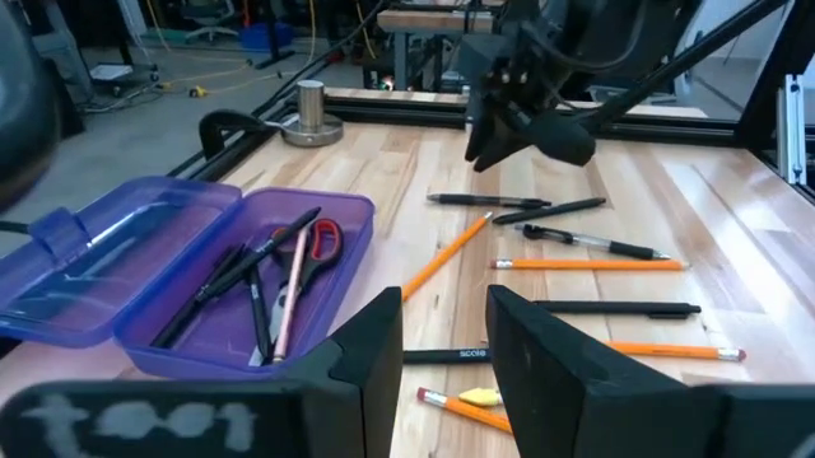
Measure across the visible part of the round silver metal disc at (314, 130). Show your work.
True span ≈ 9.1 cm
Endpoints: (282, 130), (343, 130)
Apparent span = 343 − 282 = 61 px
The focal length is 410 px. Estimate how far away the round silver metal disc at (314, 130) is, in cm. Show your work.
Depth = focal length × true span / apparent span = 410 × 9.1 / 61 = 61.2 cm
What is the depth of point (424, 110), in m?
0.716
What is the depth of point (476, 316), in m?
0.340
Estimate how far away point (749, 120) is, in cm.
59.8
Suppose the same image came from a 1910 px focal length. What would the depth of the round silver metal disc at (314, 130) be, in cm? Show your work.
Depth = focal length × true span / apparent span = 1910 × 9.1 / 61 = 284.9 cm
